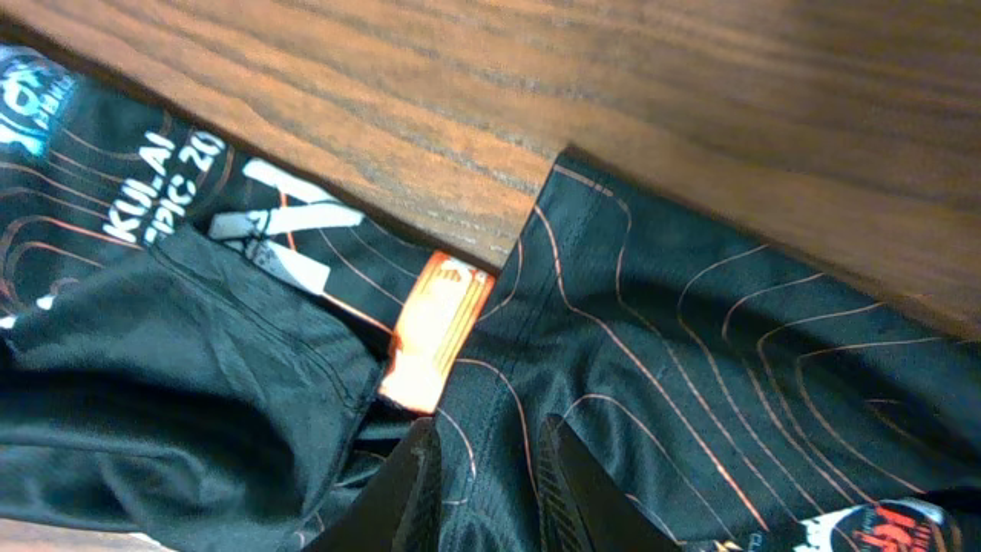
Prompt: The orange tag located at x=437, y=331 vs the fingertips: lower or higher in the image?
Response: Higher

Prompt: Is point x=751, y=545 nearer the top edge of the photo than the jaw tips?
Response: No

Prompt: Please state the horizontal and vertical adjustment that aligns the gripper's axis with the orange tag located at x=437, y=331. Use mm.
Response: 17 mm to the left, then 20 mm down

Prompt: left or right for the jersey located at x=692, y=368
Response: Right

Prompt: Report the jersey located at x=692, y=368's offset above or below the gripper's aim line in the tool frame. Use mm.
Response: 20 mm down

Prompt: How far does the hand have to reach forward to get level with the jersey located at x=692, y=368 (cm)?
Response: Approx. 5.8 cm

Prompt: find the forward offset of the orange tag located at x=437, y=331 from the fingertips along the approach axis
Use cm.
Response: Approx. 7.9 cm

